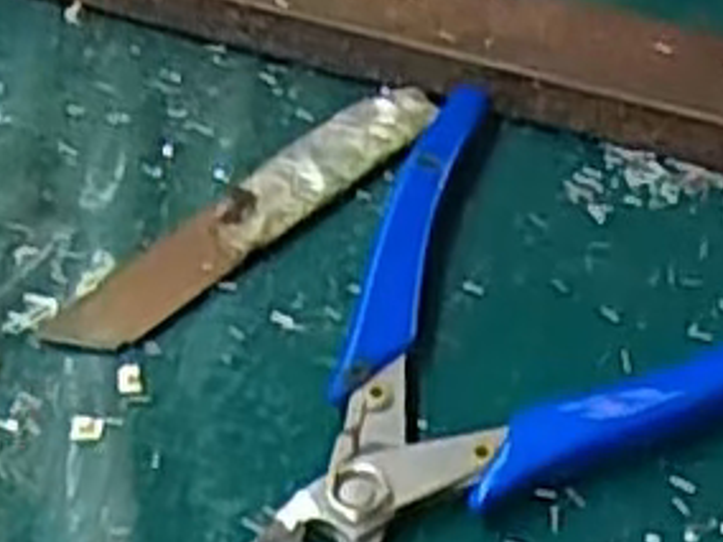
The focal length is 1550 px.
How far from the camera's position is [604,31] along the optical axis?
353 mm

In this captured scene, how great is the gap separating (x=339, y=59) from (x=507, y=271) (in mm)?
76

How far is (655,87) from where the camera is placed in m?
0.34

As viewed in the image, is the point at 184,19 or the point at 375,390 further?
the point at 184,19

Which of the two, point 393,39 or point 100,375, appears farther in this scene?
point 393,39

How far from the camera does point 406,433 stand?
0.29 metres

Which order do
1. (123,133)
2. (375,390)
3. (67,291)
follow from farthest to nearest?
(123,133) > (67,291) > (375,390)

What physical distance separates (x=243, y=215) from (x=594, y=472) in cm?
9.9

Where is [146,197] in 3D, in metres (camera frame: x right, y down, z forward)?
(-0.047, -0.016, 0.344)

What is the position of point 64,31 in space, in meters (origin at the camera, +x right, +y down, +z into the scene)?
(-0.074, -0.060, 0.392)

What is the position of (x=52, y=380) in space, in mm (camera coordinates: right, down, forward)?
(-61, 21, 308)

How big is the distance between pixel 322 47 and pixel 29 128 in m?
0.07

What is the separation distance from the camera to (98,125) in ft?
1.19

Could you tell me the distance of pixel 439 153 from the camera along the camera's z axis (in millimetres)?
337

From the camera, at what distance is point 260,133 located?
1.186ft

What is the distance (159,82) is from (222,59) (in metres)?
0.02

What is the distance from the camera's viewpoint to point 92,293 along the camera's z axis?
0.32 metres

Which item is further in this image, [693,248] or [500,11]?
[500,11]

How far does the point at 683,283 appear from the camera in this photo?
320mm

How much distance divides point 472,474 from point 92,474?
71 millimetres

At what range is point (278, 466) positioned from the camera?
0.29 meters

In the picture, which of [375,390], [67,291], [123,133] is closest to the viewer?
[375,390]

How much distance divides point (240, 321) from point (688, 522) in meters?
0.10
